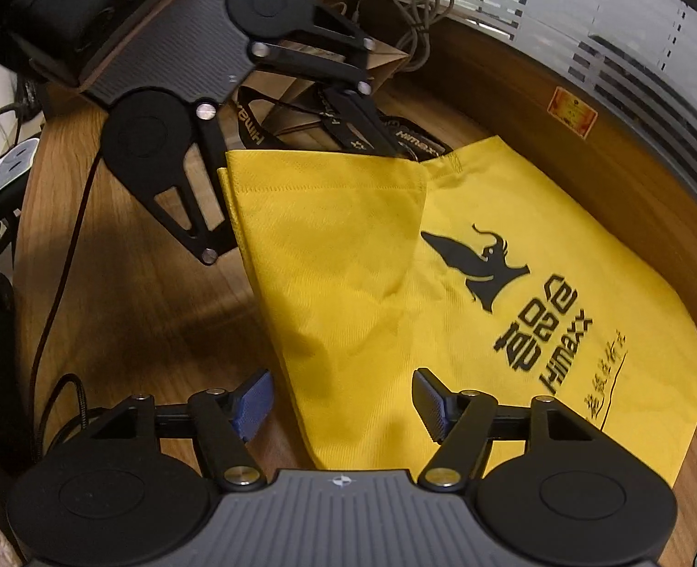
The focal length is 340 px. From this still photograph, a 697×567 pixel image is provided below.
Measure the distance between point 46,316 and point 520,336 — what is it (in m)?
0.38

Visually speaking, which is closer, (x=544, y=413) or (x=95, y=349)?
(x=544, y=413)

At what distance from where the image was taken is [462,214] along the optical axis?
12.17 inches

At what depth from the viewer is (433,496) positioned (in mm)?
51

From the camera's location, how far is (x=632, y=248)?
33.2 centimetres

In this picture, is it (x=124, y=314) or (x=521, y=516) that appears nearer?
(x=521, y=516)

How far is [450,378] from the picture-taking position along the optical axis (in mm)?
218

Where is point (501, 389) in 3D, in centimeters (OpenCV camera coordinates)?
(10.8, 7.3, 21.8)

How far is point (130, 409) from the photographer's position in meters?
0.08

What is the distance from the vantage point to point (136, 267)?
0.24m

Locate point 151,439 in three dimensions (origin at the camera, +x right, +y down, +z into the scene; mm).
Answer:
(-43, 34, 62)

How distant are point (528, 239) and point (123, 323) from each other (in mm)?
359

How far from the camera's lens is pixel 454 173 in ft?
1.13

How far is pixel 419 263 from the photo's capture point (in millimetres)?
261

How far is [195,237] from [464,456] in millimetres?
138

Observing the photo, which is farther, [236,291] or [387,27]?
[387,27]

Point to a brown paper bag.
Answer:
(301,85)

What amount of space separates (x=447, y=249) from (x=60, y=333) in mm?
319
